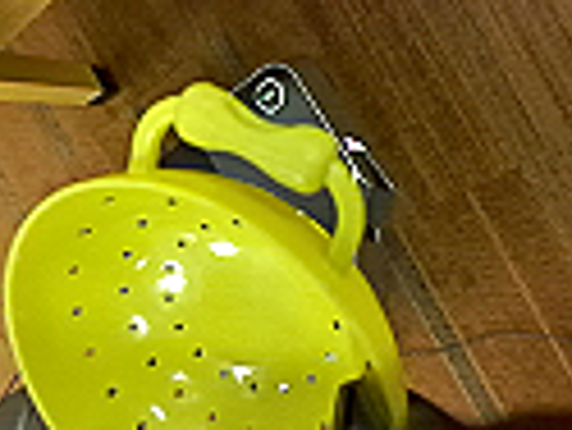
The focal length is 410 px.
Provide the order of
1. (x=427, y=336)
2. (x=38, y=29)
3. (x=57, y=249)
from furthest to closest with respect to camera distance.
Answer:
(x=38, y=29) > (x=427, y=336) > (x=57, y=249)

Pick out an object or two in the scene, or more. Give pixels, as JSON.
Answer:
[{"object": "loop handle", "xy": [258, 139]}]

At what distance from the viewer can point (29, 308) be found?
143mm

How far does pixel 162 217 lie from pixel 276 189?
0.583 meters

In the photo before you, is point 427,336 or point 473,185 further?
point 427,336

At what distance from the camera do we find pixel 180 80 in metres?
1.104

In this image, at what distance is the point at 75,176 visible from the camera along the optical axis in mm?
1324

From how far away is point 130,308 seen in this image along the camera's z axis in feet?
0.519

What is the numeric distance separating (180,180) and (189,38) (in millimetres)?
1052

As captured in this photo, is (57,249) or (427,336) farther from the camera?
(427,336)

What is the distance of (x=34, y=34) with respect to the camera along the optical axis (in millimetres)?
1239

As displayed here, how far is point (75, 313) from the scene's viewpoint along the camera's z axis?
0.152 metres

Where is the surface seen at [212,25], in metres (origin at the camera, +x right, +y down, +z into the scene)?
(-0.180, -0.471, 1.036)

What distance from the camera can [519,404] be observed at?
0.985 meters

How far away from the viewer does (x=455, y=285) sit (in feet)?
3.212

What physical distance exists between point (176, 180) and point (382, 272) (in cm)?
76.9

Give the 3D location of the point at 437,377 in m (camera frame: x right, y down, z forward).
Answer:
(0.390, 0.420, 1.046)

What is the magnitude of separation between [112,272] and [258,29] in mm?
966
